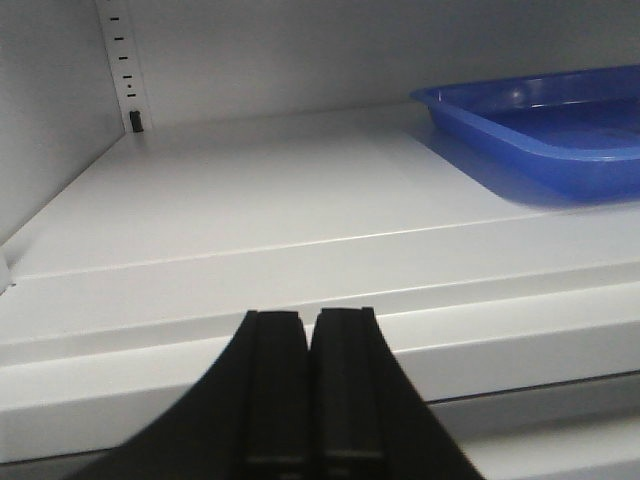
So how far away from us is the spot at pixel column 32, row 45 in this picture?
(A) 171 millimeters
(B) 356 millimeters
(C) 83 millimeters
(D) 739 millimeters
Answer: (B)
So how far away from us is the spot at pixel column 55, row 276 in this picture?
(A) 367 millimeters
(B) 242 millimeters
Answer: (B)
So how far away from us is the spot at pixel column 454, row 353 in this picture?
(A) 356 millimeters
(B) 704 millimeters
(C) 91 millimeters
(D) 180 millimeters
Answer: (D)
